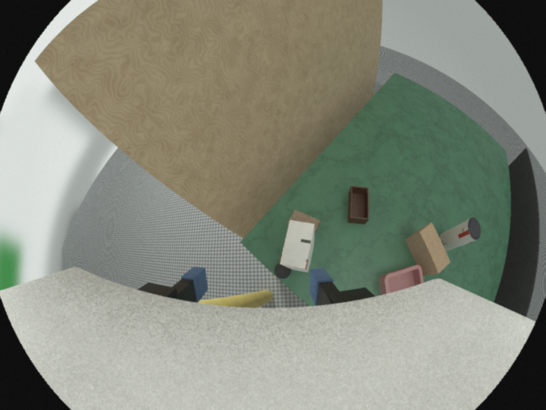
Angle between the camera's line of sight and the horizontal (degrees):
64 deg
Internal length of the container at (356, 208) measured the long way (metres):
0.079 meters
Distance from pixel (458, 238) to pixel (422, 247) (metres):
0.110 meters
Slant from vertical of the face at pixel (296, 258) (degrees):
90 deg
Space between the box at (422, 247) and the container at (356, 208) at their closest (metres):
0.121 meters
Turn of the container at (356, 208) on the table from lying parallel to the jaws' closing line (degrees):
78 deg
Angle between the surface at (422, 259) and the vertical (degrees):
0 deg
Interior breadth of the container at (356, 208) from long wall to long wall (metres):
0.040 meters
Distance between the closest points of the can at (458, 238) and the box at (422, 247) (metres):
0.051 meters
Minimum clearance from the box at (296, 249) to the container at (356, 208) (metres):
0.102 meters
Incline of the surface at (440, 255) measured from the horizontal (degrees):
0 deg
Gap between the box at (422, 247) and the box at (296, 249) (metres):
0.245 meters
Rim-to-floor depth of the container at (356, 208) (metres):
0.036 meters
